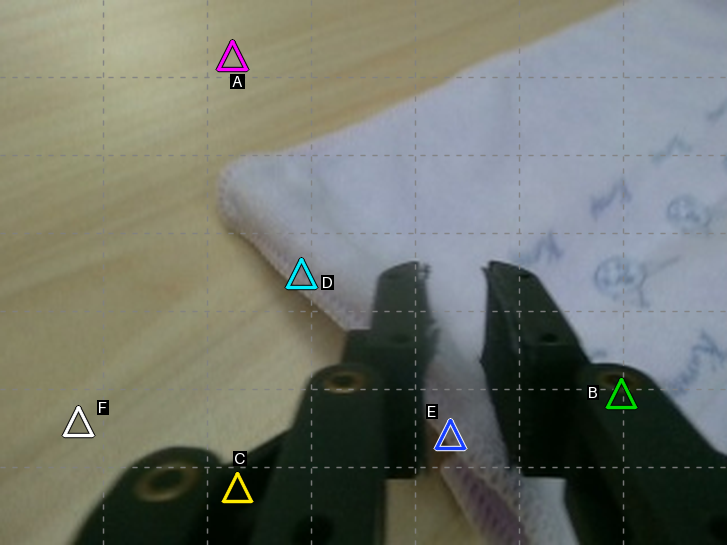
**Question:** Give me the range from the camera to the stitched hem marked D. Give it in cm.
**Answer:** 12.6 centimeters

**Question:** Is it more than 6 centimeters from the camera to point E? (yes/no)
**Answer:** yes

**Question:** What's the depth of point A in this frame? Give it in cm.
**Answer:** 19.7 centimeters

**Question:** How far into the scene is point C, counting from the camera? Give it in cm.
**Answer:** 6.4 centimeters

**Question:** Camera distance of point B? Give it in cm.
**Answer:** 6.4 centimeters

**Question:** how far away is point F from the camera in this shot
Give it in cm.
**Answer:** 12.4 centimeters

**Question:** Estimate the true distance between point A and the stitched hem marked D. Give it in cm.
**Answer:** 11.6 centimeters

